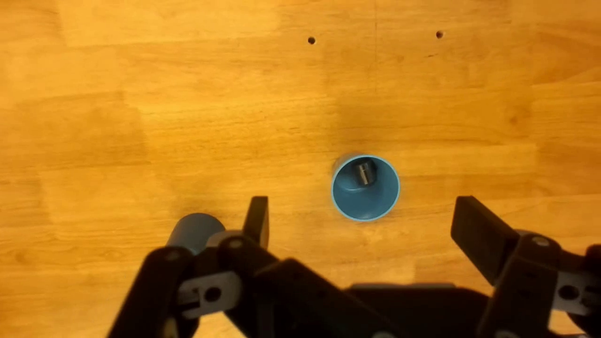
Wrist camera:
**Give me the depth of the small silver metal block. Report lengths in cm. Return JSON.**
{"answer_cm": 44.9}

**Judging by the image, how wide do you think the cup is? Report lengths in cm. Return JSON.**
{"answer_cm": 9.0}

